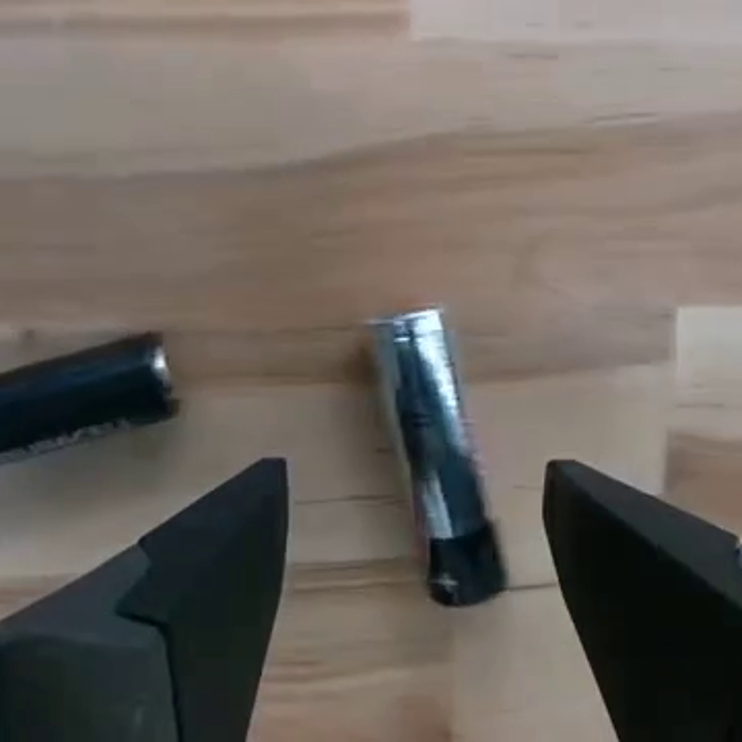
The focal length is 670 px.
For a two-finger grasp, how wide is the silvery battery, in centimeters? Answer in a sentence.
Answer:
To grasp the silvery battery, the gripper must open about 1.1 centimeters.
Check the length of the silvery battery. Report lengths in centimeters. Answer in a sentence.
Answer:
At full length, the silvery battery measures close to 5.0 centimeters.
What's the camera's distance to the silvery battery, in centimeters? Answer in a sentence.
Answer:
From the viewpoint of this photo, the silvery battery is 10.7 centimeters away.
